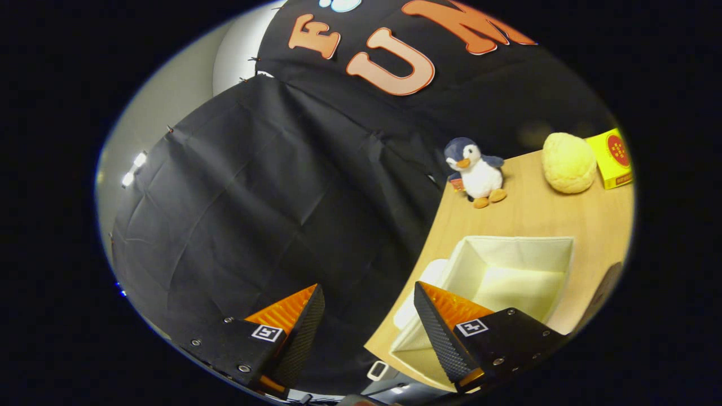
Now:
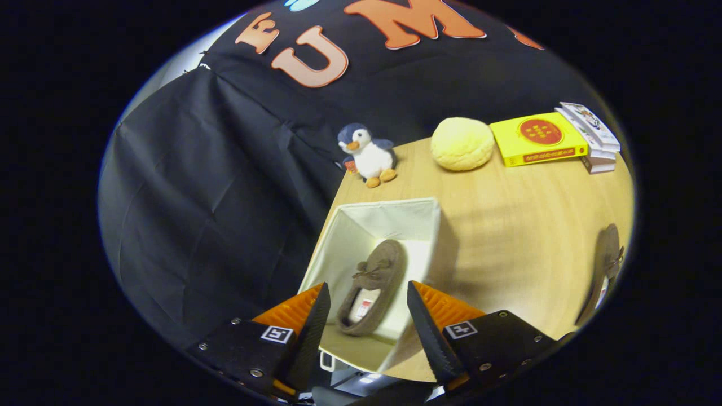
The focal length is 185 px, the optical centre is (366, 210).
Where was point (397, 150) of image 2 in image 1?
[503, 167]
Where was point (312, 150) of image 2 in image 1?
[405, 162]
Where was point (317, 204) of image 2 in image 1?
[410, 219]
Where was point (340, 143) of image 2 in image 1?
[449, 159]
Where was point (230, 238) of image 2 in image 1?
[318, 251]
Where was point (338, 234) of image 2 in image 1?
[462, 267]
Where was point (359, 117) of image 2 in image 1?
[453, 127]
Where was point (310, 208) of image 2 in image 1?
[402, 223]
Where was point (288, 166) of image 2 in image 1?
[381, 178]
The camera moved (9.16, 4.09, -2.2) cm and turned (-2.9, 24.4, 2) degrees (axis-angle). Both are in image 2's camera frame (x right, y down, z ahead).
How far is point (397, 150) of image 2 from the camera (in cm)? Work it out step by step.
Match in image 1: (503, 167)
Lens distortion: too large to triangulate
Depth by eye: about 65.0 cm
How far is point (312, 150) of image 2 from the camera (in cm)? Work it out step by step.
Match in image 1: (405, 162)
Lens distortion: too large to triangulate
Depth by eye: about 93.6 cm
